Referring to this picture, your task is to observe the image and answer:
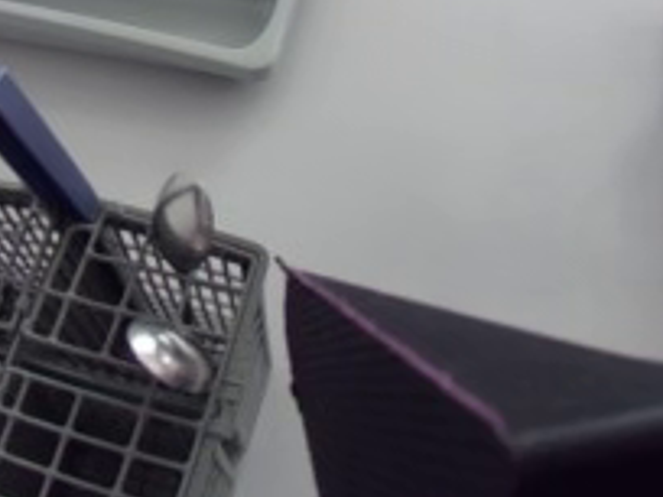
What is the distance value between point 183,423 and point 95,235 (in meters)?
0.077

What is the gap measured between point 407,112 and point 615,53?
150 mm

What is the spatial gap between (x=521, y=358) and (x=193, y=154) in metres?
0.362

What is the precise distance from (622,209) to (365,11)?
0.670ft

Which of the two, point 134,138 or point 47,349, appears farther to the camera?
point 134,138

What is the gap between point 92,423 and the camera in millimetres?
224

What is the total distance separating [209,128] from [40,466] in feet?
0.807

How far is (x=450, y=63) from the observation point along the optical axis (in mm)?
438

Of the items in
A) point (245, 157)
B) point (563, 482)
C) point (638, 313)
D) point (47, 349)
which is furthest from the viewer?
point (245, 157)

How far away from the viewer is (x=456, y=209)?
15.52 inches

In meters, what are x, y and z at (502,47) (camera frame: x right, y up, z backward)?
(0.111, 0.121, -0.445)

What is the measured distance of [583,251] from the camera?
0.384 metres

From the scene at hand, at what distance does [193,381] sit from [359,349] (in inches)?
5.97

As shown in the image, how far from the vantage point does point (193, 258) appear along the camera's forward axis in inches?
9.40

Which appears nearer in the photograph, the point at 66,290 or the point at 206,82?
the point at 66,290

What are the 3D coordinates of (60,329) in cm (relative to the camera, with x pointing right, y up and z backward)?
(-8.9, -3.0, -23.5)

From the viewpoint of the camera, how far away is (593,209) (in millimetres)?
395

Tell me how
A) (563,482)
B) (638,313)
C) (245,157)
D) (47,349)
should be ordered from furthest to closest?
(245,157) → (638,313) → (47,349) → (563,482)

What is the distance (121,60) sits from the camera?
1.429 feet

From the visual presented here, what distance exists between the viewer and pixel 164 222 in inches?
9.25

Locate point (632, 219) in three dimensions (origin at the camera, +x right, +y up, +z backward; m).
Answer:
(0.170, 0.009, -0.393)

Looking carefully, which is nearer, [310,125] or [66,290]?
[66,290]

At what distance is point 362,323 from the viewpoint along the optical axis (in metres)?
0.075
